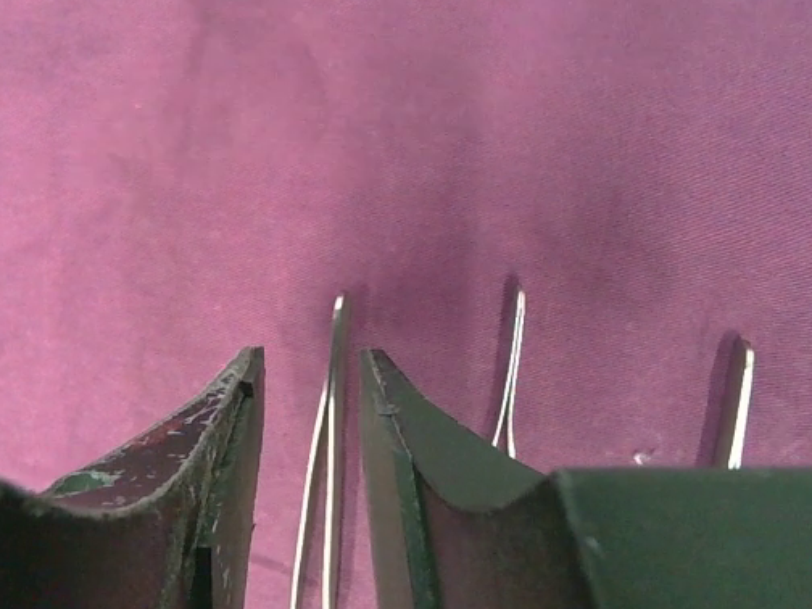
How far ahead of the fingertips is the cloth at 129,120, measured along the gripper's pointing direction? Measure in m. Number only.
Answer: 0.061
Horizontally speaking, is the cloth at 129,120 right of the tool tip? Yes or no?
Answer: no
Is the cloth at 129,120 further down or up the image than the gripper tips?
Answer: up
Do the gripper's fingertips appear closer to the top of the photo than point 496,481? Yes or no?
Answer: yes
